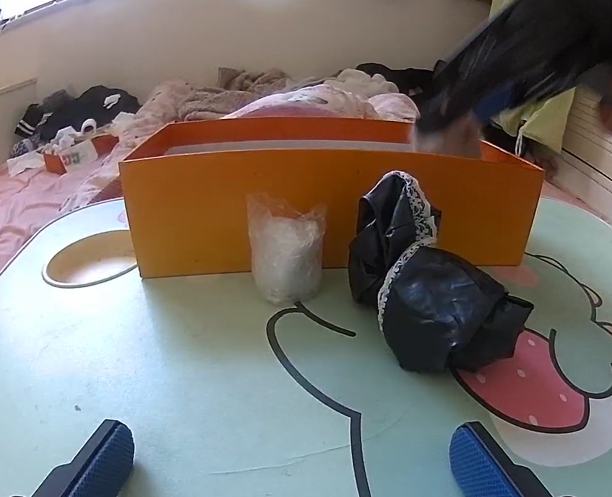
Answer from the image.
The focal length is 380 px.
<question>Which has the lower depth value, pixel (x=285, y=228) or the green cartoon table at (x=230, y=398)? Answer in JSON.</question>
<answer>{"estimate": "green cartoon table at (x=230, y=398)"}</answer>
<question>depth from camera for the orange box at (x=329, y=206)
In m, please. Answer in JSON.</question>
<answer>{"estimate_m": 0.192}</answer>
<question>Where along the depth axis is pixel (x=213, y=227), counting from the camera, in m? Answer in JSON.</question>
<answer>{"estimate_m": 0.190}</answer>
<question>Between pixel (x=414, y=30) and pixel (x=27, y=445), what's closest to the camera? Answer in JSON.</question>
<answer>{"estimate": "pixel (x=27, y=445)"}</answer>
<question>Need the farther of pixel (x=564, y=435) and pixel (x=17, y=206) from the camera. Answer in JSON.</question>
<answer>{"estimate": "pixel (x=17, y=206)"}</answer>
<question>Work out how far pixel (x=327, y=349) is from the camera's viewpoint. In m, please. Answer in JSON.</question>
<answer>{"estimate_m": 0.156}</answer>
